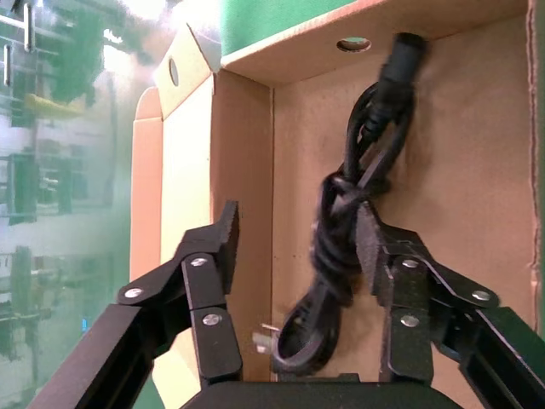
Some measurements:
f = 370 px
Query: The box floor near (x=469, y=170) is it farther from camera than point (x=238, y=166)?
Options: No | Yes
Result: No
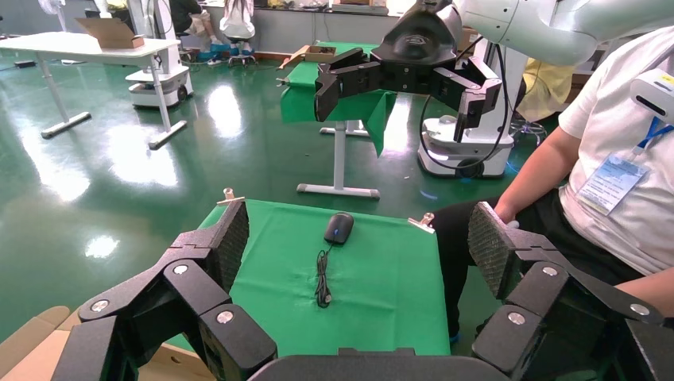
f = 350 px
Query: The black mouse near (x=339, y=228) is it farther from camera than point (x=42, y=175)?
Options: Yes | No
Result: No
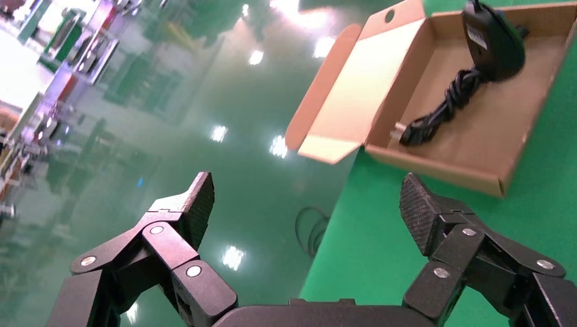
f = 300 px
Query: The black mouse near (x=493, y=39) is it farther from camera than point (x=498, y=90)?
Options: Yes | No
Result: No
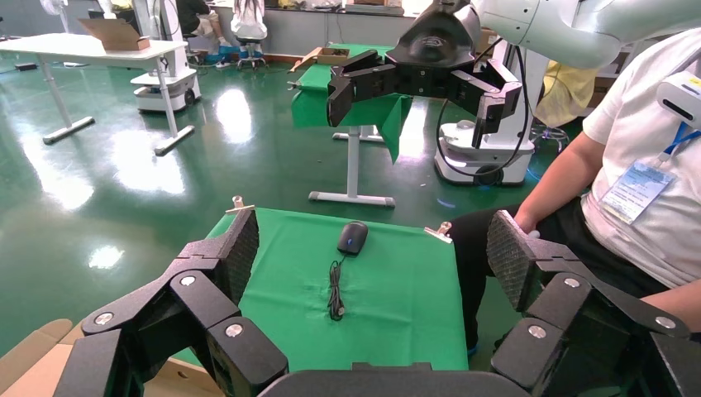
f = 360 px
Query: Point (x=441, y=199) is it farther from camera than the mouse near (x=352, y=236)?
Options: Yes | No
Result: Yes
